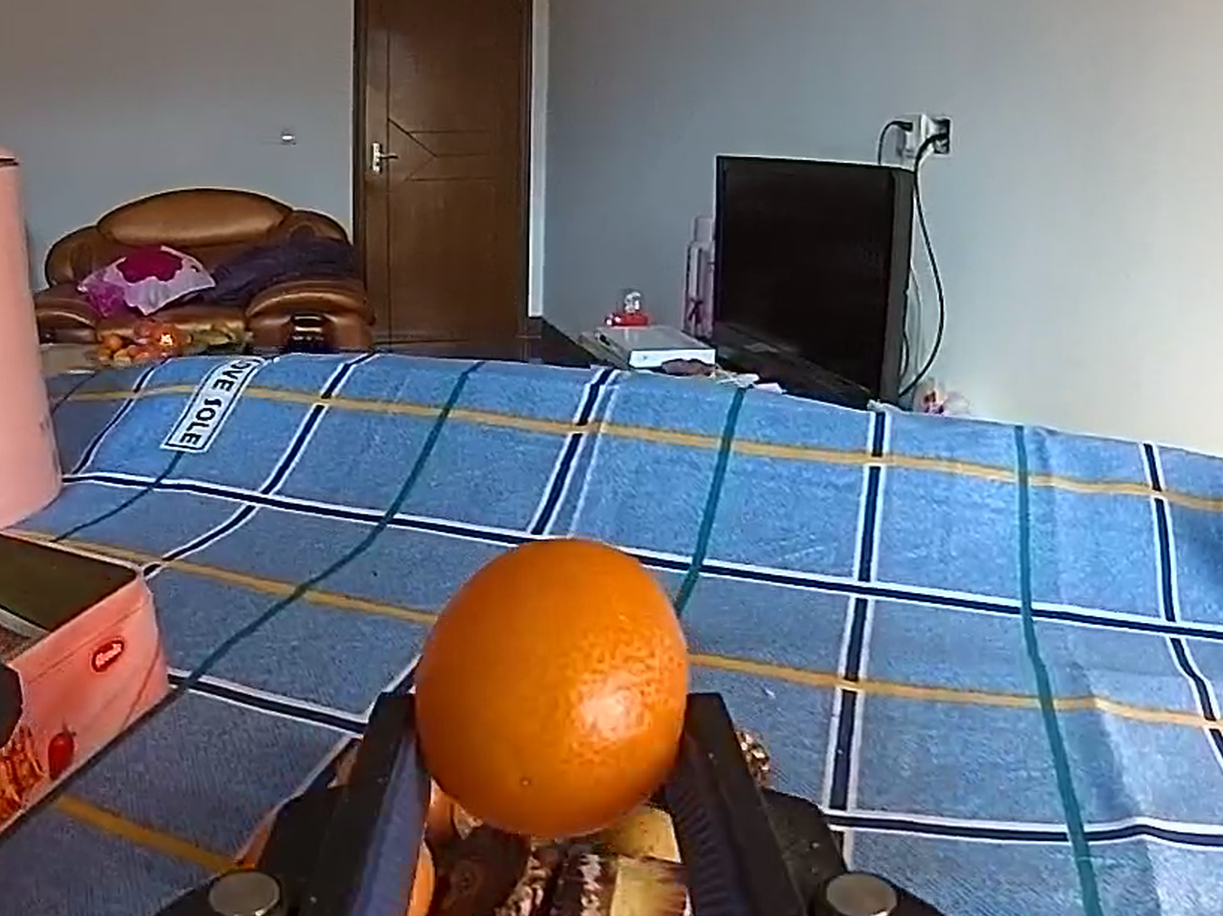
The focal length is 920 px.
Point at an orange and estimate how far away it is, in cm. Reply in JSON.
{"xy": [550, 683], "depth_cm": 10.4}
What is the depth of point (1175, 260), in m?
1.10
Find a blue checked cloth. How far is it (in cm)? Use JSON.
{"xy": [1017, 650], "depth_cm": 34.6}
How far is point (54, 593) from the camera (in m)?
0.34
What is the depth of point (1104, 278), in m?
1.25
